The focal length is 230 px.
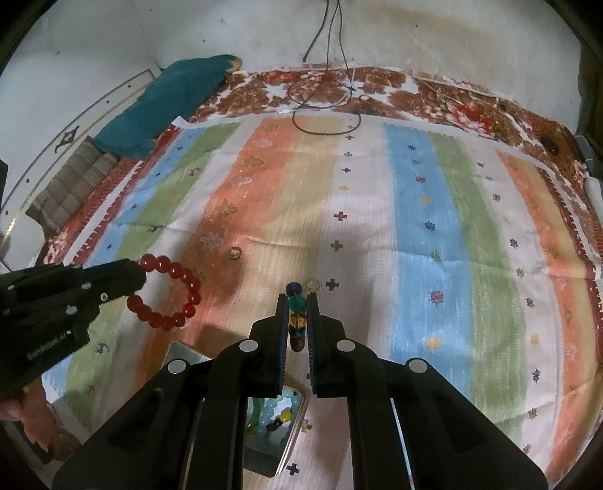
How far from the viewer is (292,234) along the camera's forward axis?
1.093ft

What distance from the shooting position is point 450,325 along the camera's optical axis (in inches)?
8.99

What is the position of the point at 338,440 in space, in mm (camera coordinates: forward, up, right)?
(174, -198, 39)

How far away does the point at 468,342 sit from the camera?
0.21 m

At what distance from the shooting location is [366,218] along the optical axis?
0.33 m

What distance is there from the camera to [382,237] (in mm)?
309

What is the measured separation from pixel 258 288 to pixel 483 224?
37.7 centimetres

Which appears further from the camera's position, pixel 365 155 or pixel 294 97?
pixel 294 97

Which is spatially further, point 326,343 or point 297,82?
point 297,82

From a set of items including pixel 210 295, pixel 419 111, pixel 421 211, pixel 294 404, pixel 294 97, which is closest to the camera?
pixel 294 404

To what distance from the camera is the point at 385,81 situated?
23.56 inches

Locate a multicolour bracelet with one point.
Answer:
(297, 320)

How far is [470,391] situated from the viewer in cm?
17.5

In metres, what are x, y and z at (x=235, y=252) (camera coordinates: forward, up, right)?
(0.324, -0.008, -0.093)

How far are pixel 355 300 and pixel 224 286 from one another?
170 mm

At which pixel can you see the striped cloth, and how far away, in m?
[426, 233], 0.304 m

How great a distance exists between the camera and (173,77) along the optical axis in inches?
24.49

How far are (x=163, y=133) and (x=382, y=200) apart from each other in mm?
674

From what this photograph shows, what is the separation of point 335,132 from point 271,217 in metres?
0.28

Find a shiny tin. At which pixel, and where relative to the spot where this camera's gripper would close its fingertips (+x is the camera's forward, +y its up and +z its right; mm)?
(181,352), offset (64, -70, -121)
